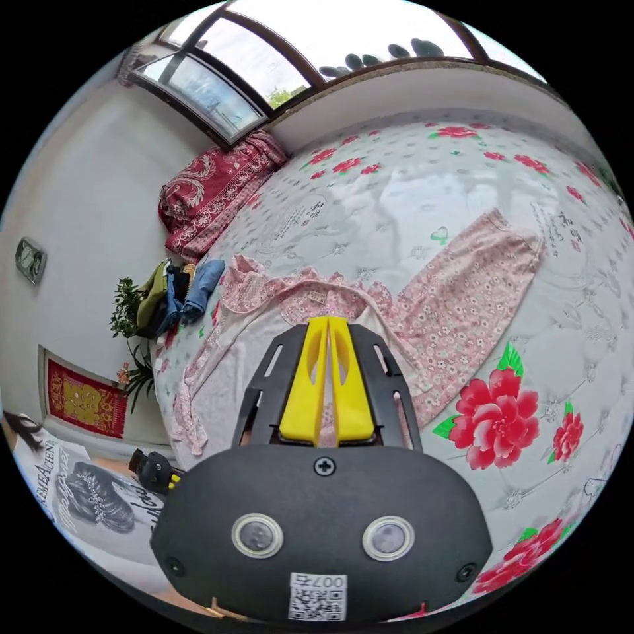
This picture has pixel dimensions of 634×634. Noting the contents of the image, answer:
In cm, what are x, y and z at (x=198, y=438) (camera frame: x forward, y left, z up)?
(35.0, 29.7, -28.2)

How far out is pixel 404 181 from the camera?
1.173 feet

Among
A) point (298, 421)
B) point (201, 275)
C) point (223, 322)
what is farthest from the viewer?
point (201, 275)

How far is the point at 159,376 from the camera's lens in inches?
25.73

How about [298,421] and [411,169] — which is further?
[411,169]

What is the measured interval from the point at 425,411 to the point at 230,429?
0.351 m

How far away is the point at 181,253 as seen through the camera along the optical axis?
35.80 inches

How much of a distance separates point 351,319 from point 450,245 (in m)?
0.208

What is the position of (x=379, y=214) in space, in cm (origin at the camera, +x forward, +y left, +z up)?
(35.1, -13.3, 23.8)

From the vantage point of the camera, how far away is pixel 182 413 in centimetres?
39.7

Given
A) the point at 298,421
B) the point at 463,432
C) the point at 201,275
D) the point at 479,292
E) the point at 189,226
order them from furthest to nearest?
the point at 189,226, the point at 201,275, the point at 479,292, the point at 463,432, the point at 298,421

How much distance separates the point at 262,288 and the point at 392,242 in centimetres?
29.0

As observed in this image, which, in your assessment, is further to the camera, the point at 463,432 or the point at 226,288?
the point at 226,288

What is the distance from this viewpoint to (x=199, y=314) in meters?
0.592

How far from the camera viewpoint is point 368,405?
66mm

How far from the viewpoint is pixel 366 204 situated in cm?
38.9

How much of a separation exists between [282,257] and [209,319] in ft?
1.068

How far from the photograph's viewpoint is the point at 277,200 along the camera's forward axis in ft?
2.354

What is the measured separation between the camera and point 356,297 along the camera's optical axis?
0.271m

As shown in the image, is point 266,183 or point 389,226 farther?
point 266,183

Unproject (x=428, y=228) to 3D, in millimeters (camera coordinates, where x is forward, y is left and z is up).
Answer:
(275, -201, 173)

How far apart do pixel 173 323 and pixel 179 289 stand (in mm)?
162

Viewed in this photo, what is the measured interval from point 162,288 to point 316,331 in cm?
81.8
